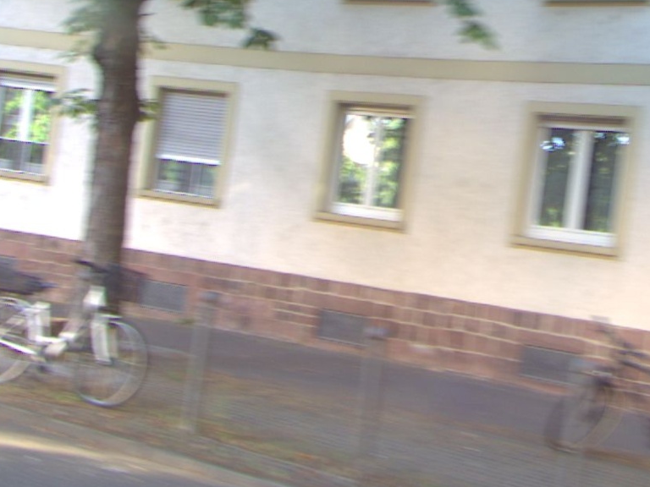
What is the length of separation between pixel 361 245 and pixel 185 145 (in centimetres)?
338

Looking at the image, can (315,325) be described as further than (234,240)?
No

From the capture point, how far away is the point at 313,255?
12.0 metres

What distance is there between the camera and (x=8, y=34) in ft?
47.1

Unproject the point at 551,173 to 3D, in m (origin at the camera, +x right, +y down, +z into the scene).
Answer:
(3.03, -0.91, 10.91)

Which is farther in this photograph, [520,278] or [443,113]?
[443,113]

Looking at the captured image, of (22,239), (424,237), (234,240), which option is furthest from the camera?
(22,239)

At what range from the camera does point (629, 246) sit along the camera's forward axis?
9521mm

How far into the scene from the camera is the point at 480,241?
10.6m

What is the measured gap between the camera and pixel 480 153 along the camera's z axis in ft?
35.3

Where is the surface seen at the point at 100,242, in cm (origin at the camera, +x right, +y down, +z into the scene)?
(-227, 0, 921)

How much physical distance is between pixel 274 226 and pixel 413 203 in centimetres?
220

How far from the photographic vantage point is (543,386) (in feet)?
32.6

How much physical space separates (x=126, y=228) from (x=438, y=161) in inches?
160

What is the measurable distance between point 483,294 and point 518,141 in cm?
194

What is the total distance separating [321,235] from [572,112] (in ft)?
12.8

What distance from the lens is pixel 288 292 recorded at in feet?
39.4

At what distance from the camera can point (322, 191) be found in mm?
11984

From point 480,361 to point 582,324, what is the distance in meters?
1.43

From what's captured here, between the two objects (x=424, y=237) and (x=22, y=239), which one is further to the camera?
(x=22, y=239)

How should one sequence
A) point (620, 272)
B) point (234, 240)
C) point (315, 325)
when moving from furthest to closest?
point (234, 240), point (315, 325), point (620, 272)

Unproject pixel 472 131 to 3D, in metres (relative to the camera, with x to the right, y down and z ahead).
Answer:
(1.95, -1.42, 10.83)

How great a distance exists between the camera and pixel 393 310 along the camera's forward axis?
1116 cm
